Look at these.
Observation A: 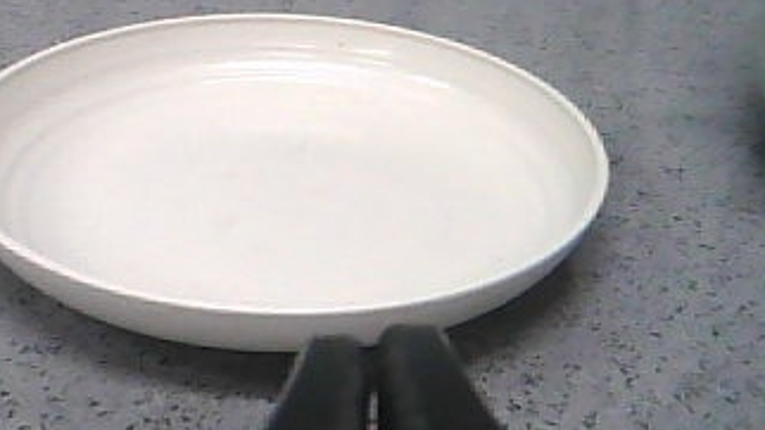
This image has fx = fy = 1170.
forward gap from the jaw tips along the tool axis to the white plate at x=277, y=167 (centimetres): 24.8
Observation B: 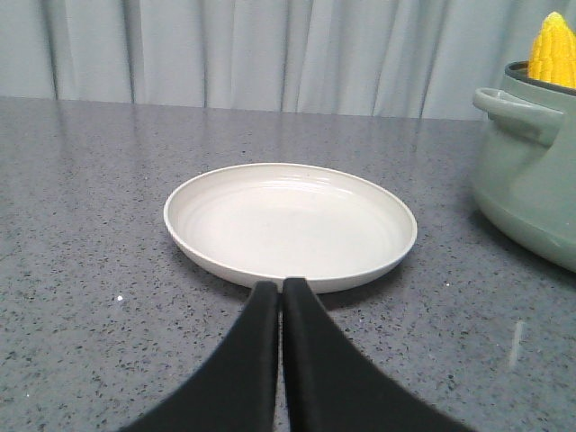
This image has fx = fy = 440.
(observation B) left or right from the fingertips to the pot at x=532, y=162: right
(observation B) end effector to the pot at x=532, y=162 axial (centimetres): 20.9
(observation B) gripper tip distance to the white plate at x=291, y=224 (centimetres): 25.6
